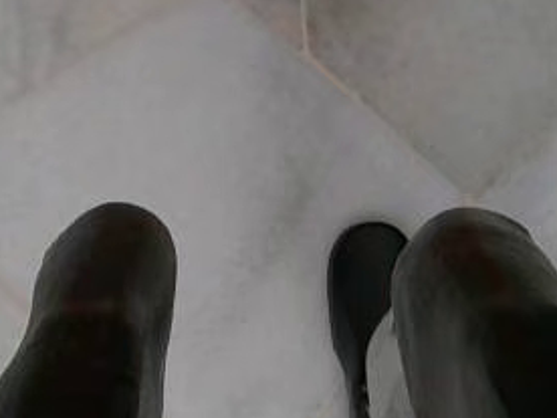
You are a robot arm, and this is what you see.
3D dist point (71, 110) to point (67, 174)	2 inches.
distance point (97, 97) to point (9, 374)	23 inches.
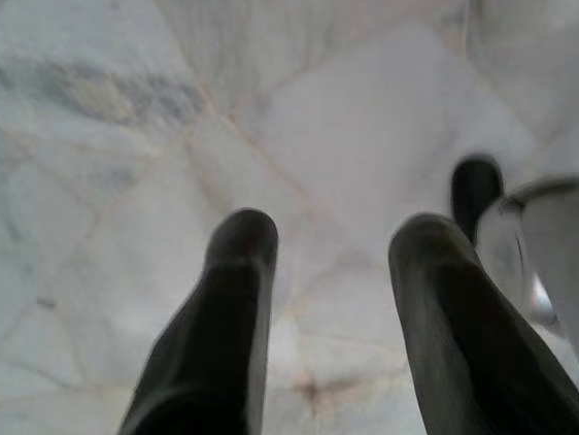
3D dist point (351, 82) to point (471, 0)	8 inches.
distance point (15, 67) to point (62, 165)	6 inches.
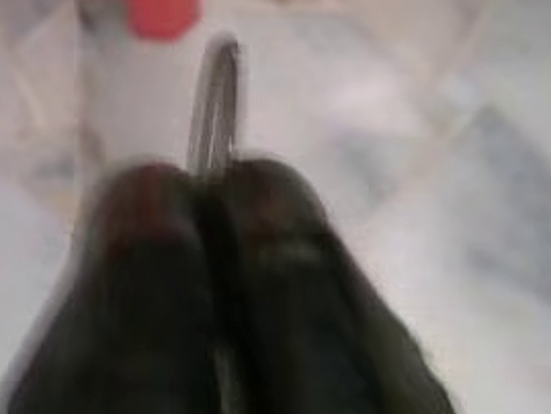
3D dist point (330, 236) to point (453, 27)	30 inches.
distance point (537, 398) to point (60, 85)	19 inches.
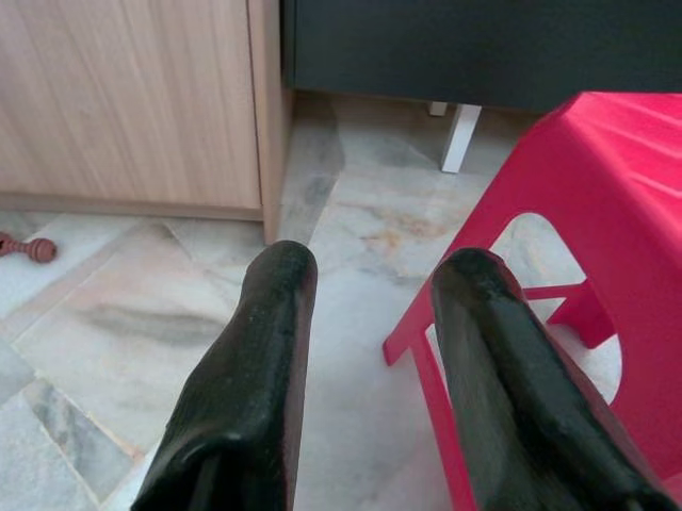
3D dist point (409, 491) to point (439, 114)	37 inches.
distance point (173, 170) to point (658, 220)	24 inches.
